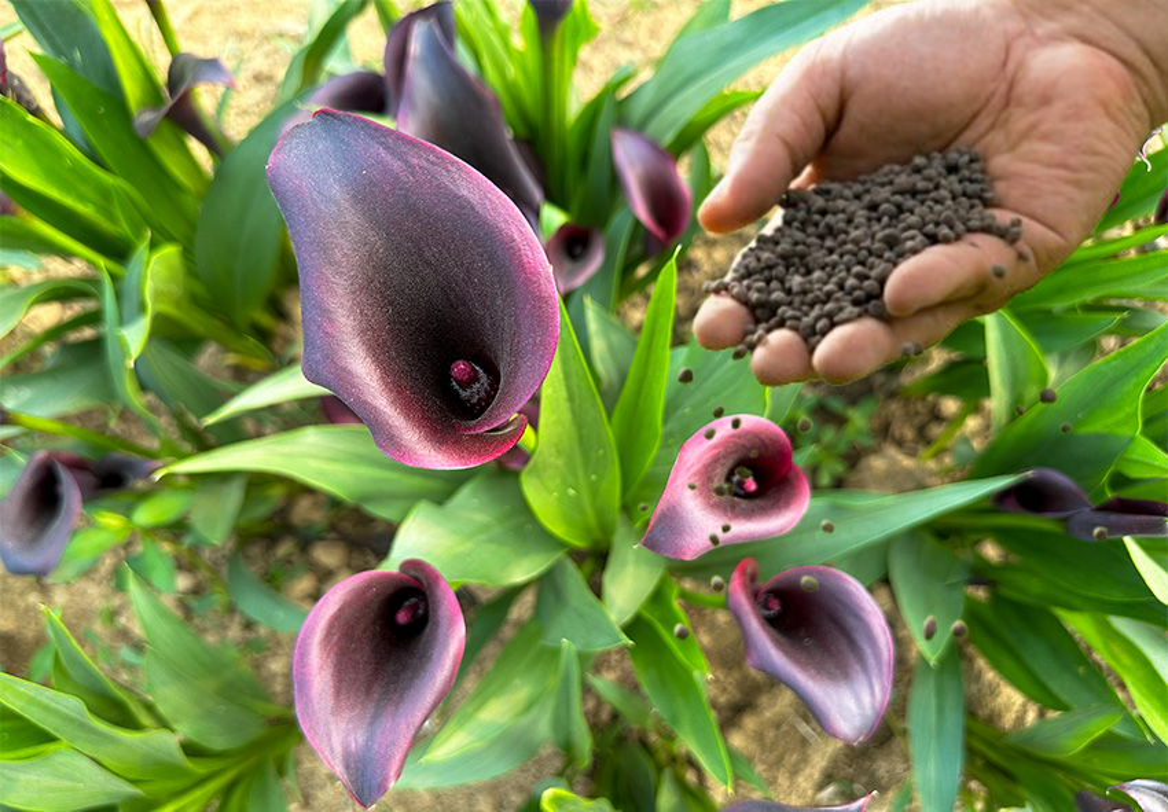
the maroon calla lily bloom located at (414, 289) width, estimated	73 millimetres
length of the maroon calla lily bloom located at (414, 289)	111 millimetres
